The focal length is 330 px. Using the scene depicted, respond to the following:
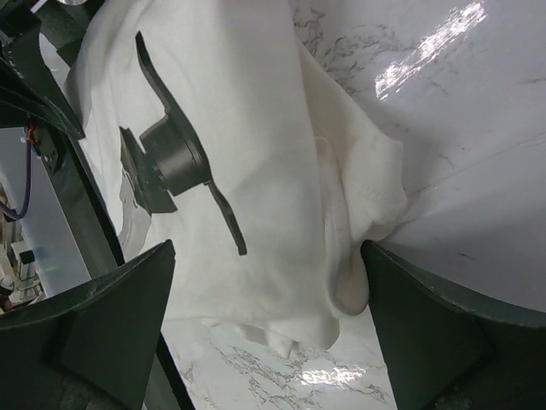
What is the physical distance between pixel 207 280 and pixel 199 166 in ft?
0.204

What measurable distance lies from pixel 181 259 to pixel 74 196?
31.6 cm

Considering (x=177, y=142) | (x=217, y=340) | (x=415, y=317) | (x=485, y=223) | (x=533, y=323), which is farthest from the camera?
(x=217, y=340)

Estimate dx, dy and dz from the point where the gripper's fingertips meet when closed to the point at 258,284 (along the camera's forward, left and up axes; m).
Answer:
(0.007, 0.004, -0.016)

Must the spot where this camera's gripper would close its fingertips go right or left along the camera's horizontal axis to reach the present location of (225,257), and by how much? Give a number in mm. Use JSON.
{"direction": "left", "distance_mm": 22}

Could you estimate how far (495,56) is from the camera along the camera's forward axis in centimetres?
10.2

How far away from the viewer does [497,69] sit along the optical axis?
0.337 feet

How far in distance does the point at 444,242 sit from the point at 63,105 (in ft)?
0.826

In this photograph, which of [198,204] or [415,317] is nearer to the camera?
[415,317]

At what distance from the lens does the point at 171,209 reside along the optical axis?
19.7cm

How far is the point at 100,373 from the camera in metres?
0.085

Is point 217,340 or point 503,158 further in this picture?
point 217,340

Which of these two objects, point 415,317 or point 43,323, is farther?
point 415,317

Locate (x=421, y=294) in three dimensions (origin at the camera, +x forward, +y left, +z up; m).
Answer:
(0.091, -0.042, -0.024)

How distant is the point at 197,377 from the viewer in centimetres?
32.2

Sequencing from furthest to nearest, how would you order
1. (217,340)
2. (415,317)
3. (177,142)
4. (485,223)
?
(217,340)
(177,142)
(485,223)
(415,317)

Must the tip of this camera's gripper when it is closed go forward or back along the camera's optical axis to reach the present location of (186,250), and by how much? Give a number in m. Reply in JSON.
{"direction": "forward", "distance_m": 0.046}

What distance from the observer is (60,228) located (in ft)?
1.747

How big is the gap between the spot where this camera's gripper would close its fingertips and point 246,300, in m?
0.031

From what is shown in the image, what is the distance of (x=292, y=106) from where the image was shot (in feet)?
0.411

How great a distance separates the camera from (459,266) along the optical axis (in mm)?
126

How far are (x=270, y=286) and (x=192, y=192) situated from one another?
0.068 metres

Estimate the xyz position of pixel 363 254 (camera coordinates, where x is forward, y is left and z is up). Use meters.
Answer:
(0.149, -0.041, -0.022)

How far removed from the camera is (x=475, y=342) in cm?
6.8

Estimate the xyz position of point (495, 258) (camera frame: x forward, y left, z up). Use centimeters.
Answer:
(11.7, -7.9, -1.9)

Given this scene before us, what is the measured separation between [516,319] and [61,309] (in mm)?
101

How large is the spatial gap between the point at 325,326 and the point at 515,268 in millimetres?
78
